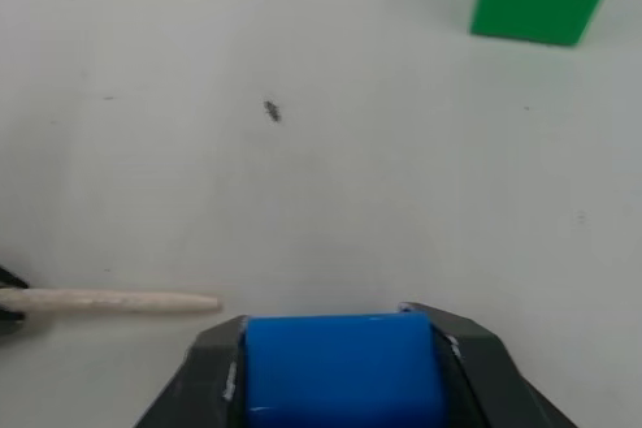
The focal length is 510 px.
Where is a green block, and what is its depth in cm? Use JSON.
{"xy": [543, 12], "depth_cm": 12.9}
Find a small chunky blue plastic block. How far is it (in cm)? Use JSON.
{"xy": [345, 396], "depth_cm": 7.3}
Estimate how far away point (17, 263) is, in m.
0.120
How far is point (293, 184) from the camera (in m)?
0.124
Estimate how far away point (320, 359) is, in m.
0.077
